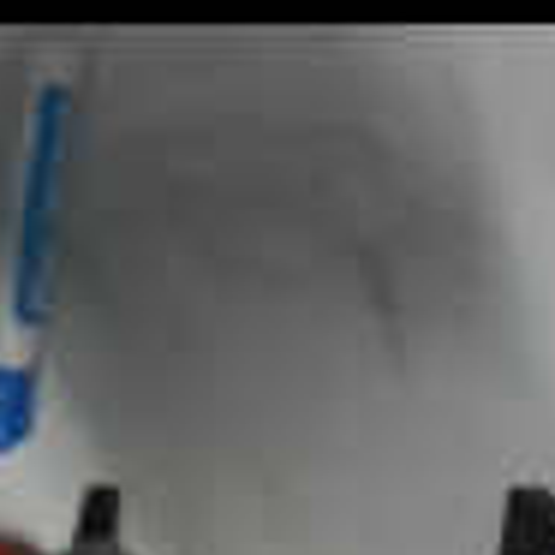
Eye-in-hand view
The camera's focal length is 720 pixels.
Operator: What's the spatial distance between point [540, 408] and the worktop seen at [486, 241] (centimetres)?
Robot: 5.9 cm
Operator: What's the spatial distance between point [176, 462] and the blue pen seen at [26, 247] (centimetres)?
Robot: 8.4 cm
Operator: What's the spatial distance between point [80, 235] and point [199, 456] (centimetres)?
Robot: 8.1 cm
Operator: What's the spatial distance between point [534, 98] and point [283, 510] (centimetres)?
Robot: 14.8 cm
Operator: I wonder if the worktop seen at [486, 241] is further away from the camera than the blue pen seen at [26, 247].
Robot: Yes
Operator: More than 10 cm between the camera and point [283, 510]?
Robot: Yes
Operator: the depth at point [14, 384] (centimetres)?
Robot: 21.1 cm
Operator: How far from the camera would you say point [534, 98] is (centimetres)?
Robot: 24.0 cm
